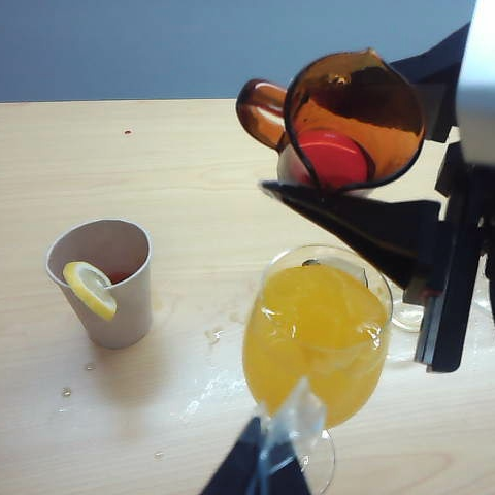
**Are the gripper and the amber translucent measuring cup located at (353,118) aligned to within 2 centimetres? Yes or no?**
No.

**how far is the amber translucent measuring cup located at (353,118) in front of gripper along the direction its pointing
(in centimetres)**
14.7

